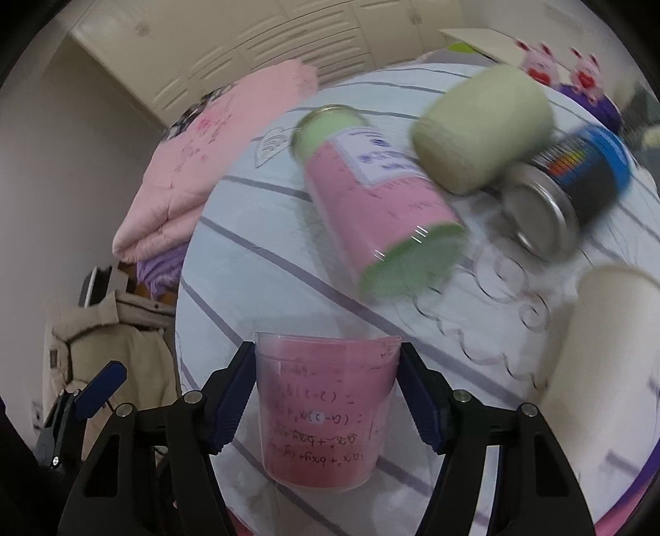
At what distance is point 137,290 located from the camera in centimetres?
152.4

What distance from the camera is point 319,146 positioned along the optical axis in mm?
137

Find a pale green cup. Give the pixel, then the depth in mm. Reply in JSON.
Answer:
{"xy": [483, 128], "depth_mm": 110}

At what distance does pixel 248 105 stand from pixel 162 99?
124.7 cm

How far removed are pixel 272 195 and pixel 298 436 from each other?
205mm

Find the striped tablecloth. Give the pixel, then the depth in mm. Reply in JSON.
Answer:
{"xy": [267, 264], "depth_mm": 197}

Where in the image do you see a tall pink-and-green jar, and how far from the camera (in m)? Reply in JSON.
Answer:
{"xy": [375, 206], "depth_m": 0.106}

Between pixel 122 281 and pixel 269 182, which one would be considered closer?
pixel 269 182

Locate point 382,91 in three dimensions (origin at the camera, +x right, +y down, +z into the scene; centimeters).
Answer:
(6.8, -23.0, 23.6)

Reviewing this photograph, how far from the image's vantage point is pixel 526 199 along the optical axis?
0.331ft

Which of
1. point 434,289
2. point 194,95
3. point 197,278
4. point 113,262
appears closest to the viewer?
point 434,289

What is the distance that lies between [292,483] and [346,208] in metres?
0.127

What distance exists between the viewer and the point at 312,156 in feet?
0.469

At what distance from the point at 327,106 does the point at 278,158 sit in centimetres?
10.6

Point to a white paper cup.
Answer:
[611,355]

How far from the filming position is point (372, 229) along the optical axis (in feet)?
0.348

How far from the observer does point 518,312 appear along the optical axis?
117mm

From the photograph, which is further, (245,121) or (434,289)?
(245,121)

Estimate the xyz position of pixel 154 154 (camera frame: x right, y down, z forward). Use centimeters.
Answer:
(-91.0, -68.4, 99.6)

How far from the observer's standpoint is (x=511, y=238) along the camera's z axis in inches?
5.20

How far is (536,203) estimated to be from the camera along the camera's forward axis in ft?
0.308

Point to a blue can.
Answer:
[569,186]

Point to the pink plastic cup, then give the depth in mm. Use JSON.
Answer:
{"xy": [323, 408], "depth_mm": 82}
